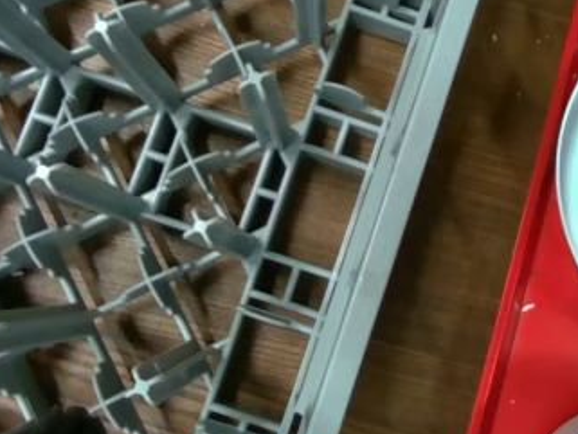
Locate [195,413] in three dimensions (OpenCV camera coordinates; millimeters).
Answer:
(-42, 91, 277)

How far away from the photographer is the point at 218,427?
10.22 inches

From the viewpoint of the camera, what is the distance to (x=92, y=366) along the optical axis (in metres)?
0.284

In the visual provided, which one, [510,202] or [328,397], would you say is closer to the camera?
[328,397]

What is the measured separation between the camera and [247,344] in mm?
279

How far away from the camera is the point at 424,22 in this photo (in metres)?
0.274

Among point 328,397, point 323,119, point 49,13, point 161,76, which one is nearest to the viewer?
point 328,397

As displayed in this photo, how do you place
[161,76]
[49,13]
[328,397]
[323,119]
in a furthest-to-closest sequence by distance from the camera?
1. [49,13]
2. [323,119]
3. [161,76]
4. [328,397]

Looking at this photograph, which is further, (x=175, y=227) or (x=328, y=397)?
(x=175, y=227)

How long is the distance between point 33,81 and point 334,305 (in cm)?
17.5

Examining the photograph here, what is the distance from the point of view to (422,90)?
0.611ft

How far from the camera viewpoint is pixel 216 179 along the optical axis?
0.933ft

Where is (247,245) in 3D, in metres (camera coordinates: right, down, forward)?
(-0.017, 0.013, 0.257)

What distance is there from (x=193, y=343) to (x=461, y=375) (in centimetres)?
12.6

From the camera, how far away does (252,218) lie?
0.274m

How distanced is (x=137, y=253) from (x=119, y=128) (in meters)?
0.057

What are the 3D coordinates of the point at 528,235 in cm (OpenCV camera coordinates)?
(11.6, 0.9, 26.8)

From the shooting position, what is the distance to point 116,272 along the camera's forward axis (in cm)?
28.6

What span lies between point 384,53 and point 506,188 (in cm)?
9.1

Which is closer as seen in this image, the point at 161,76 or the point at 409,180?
the point at 409,180

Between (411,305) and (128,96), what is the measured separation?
16.7 cm

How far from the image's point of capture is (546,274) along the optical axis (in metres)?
0.272

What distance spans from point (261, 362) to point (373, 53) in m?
0.160
